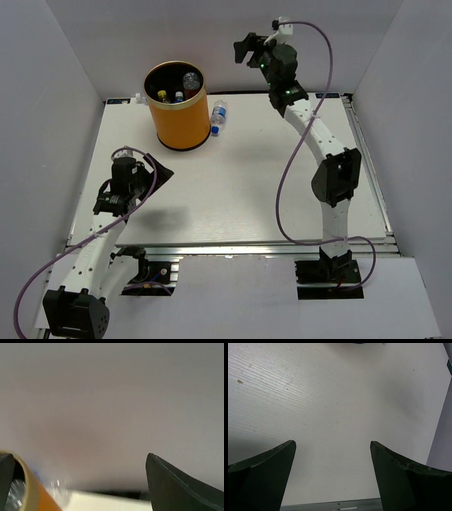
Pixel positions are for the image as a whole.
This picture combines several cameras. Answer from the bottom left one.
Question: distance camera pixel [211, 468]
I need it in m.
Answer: Around 0.458 meters.

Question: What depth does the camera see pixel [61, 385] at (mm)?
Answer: About 429 millimeters from the camera.

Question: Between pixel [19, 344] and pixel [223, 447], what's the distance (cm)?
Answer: Estimated: 36.4 centimeters.

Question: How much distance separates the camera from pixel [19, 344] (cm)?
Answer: About 39.2 centimeters.

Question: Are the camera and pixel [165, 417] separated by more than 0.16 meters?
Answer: Yes

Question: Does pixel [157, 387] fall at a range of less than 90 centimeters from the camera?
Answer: Yes

